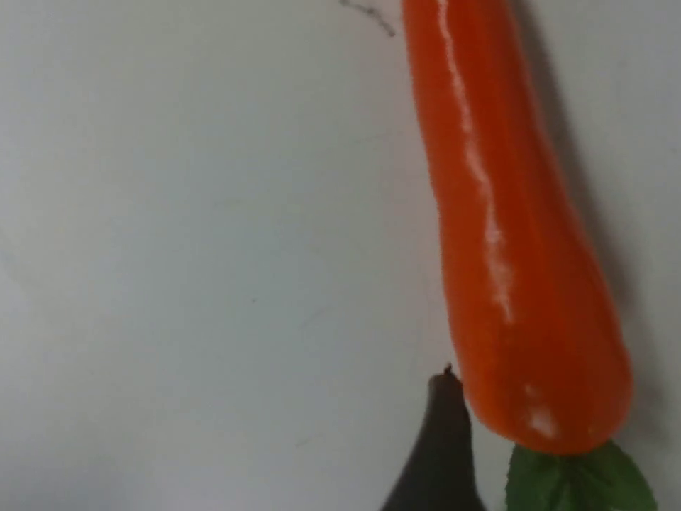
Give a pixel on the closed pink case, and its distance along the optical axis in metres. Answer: no closed pink case in view
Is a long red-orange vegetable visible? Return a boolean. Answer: true
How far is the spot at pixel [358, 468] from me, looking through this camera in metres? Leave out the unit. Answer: 0.187
